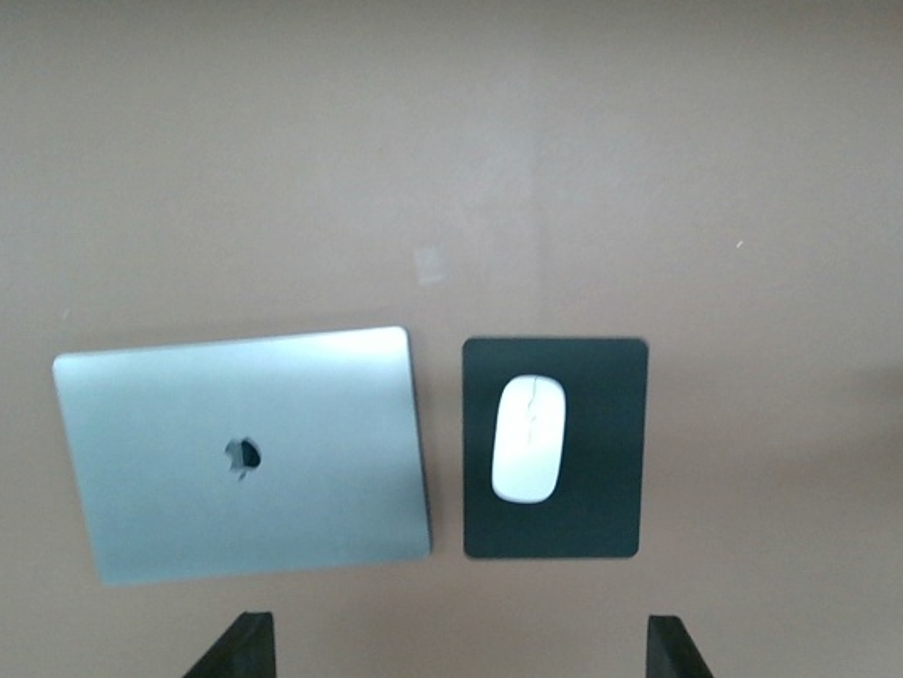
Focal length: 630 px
1. The mouse at (532, 413): how far above or below the gripper axis, as the wrist camera sees it?
up by 0.8 cm
2. Along the direction of approach, how far does the mouse at (532, 413) lie ahead of the tips?
39.9 cm
3. Along the gripper's pointing direction, would the laptop at (256, 453) lie beyond a 83 cm advance? Reply YES or NO.
NO
4. Which way is the mouse at (532, 413) from the fingertips, left or right, and how far?
right by 3.6 cm
5. Is the tool tip left of the laptop at (256, 453)? Reply YES or NO.
NO
